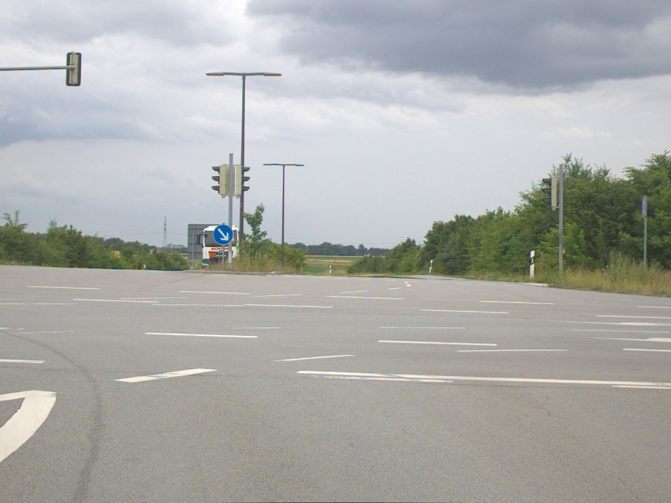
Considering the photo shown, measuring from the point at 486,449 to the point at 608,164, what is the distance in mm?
42138

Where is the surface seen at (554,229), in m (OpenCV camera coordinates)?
(8.25, -0.84, 54.26)

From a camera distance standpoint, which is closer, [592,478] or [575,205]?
[592,478]

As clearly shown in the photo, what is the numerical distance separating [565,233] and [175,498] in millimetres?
41953

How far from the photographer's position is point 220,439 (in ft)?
32.8

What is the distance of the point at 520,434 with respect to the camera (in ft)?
35.0

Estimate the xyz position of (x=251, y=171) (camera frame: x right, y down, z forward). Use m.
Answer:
(-2.55, -2.42, 43.82)

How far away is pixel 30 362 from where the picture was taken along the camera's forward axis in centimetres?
1427

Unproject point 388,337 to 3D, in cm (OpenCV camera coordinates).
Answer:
(69, 111, 1855)

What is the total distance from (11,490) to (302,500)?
5.35ft

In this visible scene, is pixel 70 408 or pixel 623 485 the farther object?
pixel 70 408

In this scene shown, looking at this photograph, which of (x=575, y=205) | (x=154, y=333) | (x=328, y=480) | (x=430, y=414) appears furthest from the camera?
(x=575, y=205)

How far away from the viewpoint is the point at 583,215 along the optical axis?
50.2 meters

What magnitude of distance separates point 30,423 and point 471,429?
10.7 ft

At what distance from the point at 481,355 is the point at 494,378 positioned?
2.43m

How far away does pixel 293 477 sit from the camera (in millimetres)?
8615

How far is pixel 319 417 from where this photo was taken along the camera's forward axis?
1126 cm

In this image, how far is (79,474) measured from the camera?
8.52 metres

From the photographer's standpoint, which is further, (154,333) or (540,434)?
(154,333)

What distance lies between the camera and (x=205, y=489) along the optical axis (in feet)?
27.0

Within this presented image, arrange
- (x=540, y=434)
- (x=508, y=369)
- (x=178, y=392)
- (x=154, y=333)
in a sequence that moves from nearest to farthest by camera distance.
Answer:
(x=540, y=434) → (x=178, y=392) → (x=508, y=369) → (x=154, y=333)

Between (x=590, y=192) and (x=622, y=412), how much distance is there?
3818 centimetres

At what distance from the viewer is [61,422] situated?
411 inches
